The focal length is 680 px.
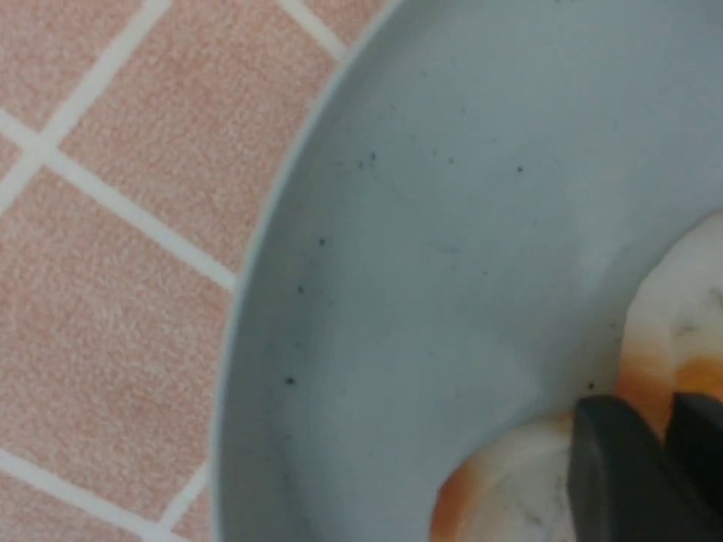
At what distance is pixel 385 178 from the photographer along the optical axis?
113 millimetres

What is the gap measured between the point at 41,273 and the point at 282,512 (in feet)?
0.174

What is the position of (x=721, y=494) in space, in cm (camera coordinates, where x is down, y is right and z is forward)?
(3.0, 4.7, 8.9)

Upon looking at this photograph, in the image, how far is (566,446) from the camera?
0.130 meters

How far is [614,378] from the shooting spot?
0.135 meters

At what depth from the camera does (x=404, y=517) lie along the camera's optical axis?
126 millimetres

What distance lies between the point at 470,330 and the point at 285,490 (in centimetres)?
4.3

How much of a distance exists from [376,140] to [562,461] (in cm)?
7.1

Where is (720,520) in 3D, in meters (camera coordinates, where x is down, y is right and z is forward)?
(0.032, 0.046, 0.087)

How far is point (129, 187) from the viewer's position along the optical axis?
10.2cm

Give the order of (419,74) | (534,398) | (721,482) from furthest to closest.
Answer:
(534,398) → (419,74) → (721,482)

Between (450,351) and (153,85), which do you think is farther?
(450,351)

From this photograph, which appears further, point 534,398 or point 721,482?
point 534,398

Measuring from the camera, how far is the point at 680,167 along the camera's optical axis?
0.133 metres

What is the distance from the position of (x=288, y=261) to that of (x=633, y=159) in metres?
0.070

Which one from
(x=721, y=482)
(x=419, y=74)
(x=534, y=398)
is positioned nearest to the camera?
(x=721, y=482)

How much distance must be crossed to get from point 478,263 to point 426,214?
0.047 feet

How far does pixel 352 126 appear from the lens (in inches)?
4.25

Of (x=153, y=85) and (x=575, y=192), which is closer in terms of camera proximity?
(x=153, y=85)

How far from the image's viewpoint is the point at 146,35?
9.9 centimetres

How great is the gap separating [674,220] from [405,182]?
0.058 metres

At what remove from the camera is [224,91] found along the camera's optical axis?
0.105m

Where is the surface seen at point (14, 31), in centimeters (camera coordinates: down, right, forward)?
(-3.2, -4.6, 9.3)
